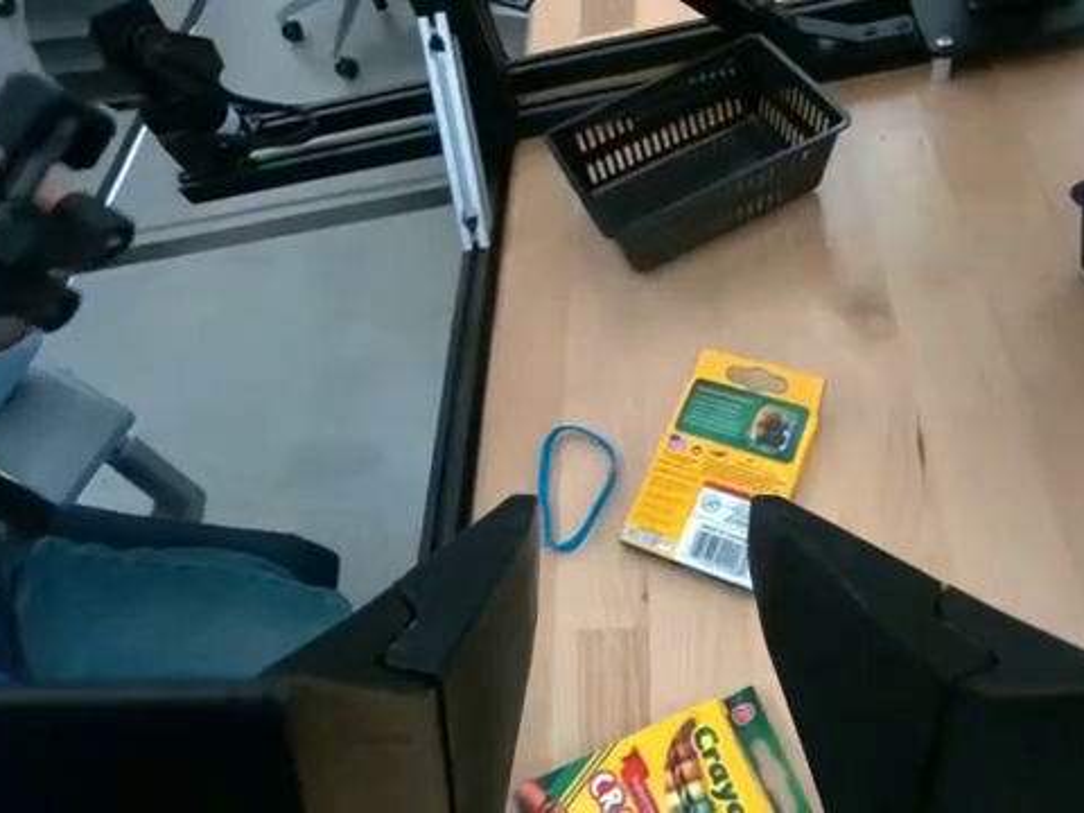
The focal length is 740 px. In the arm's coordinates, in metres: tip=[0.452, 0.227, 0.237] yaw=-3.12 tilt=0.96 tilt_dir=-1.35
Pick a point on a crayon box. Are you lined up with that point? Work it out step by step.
Crayon box: pixel (656, 766)
Where the gripper would land if it went straight down: (767, 751)
Offset right in the picture: about -0.046 m
Offset up in the picture: about -0.006 m
Picture right, in the arm's axes = (cos(yaw), sin(yaw)) = (cos(-3.12), sin(-3.12)) = (-1.000, -0.022)
Picture up, in the arm's axes = (-sin(yaw), cos(yaw)) = (0.022, -1.000)
Move = offset right * picture right + offset up * picture up = -0.046 * (-1.000, -0.022) + (-0.006) * (0.022, -1.000) = (0.046, 0.007) m
New position = tip + move = (0.452, 0.227) + (0.046, 0.007) = (0.498, 0.234) m
Length of the move = sqrt(0.046^2 + 0.007^2) = 0.047 m
Lined up (within 0.02 m)? 0.047 >= 0.02, so no
